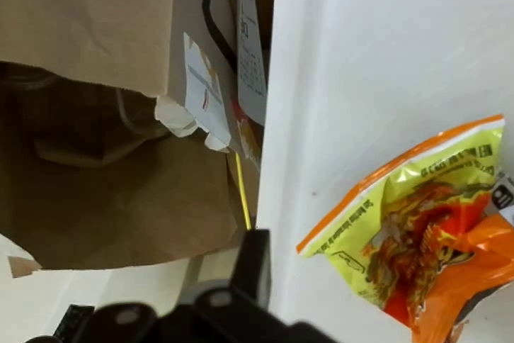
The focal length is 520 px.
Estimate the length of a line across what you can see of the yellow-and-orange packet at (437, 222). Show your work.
Physical size ≈ 7.2 cm
Endpoints: (383, 166), (499, 286)
Size in the image = sqrt((499 - 383)^2 + (286 - 166)^2) = 167 px
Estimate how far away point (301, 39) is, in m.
0.223
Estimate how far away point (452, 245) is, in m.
0.254
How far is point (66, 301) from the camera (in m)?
0.735
